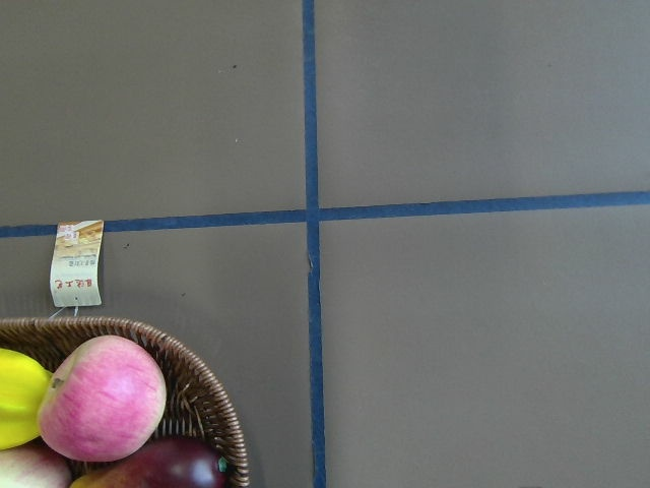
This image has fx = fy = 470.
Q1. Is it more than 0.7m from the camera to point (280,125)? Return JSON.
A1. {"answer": false}

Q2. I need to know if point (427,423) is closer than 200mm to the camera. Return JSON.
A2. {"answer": false}

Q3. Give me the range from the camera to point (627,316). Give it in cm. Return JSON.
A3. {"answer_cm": 34.2}

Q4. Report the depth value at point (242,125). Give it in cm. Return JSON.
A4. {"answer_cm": 39.1}

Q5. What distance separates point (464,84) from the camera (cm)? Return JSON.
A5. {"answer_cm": 36.9}

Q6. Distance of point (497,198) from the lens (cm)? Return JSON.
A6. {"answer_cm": 36.0}

